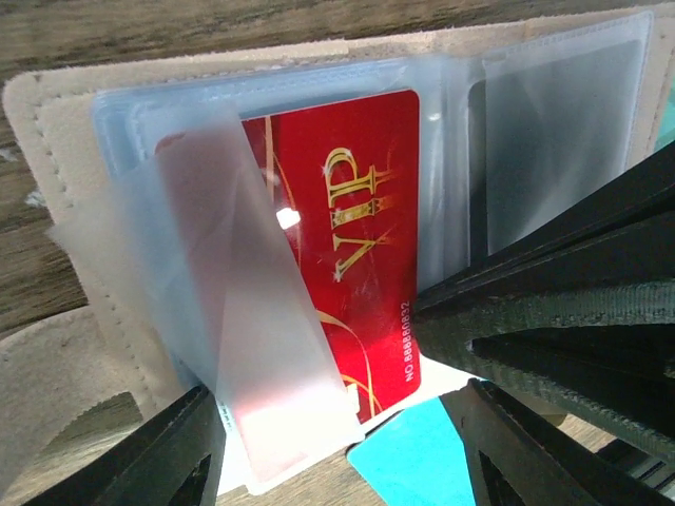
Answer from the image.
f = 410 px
If the box drawn around the teal card seen at 417,459 is expanded until it covers the sleeves seen at 253,348 too, which vertical edge of the box stays where it was, the right or left one? right
If a scanner moves across this frame right to left, which of the sleeves seen at 253,348 or the teal card seen at 417,459 gets scanned earlier? the teal card
